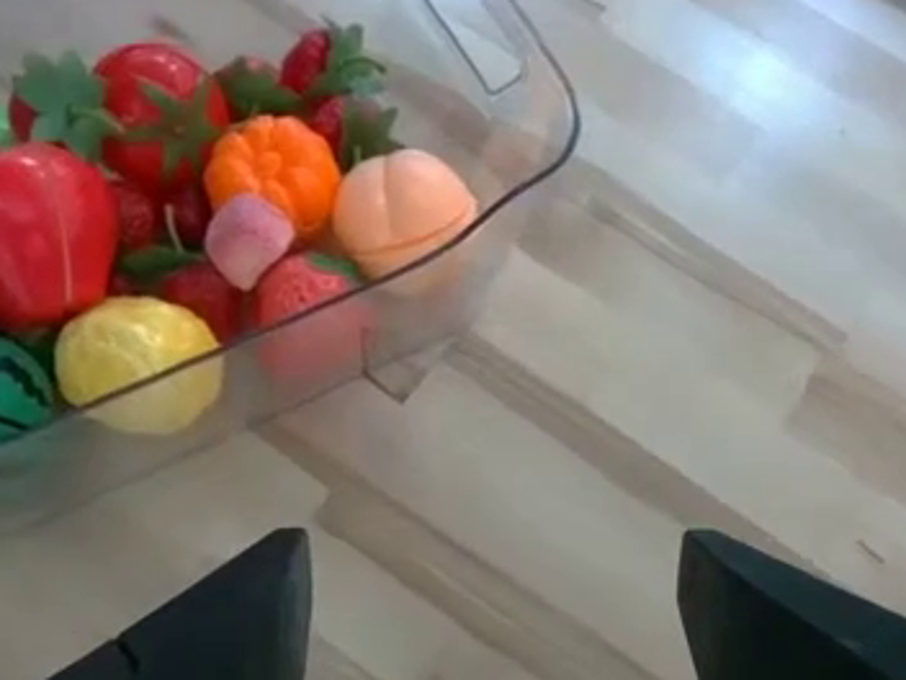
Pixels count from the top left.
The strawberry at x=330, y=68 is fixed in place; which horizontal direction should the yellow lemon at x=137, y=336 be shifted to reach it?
Right

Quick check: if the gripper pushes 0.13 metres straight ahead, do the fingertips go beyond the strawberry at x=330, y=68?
Nope

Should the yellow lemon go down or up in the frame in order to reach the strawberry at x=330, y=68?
Up

